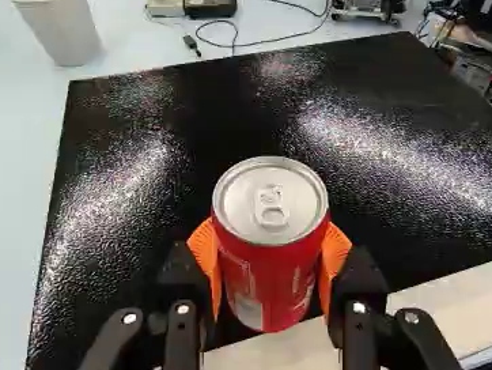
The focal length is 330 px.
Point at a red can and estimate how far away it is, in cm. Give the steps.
Location: (269, 282)
Endpoints: (218, 244), (320, 244)
Span in pixels = 320 − 218 = 102 px
True span ≈ 5.0 cm
Distance = focal length × true span / span in pixels = 330 × 5.0 / 102 = 16.2 cm
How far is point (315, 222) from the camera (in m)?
0.15
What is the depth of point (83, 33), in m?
1.72
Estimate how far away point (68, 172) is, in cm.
30.9
